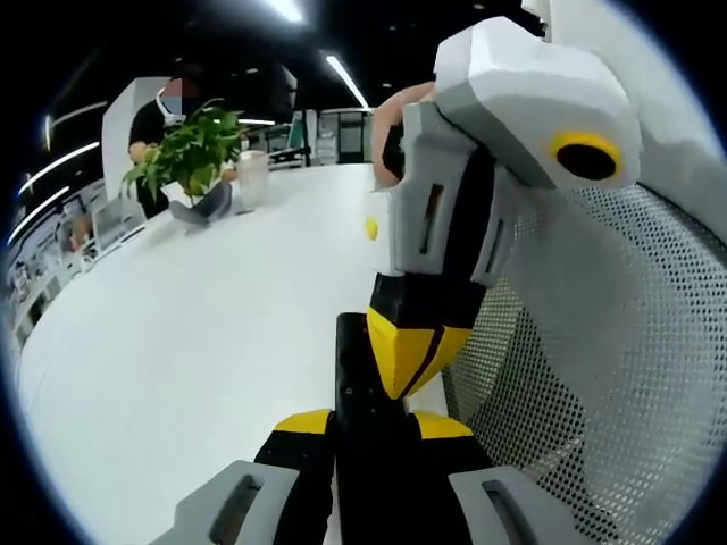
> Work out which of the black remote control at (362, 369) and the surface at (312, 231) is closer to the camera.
the black remote control at (362, 369)
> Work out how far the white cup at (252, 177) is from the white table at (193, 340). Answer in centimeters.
Roughly 44.4 centimeters.
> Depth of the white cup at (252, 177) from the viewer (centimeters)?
Estimated at 45.8 centimeters.
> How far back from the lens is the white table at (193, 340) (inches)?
Around 6.6 inches.
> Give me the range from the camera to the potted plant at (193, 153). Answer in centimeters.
36.3 centimeters or so.
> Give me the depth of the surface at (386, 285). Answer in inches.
Close to 4.0 inches.
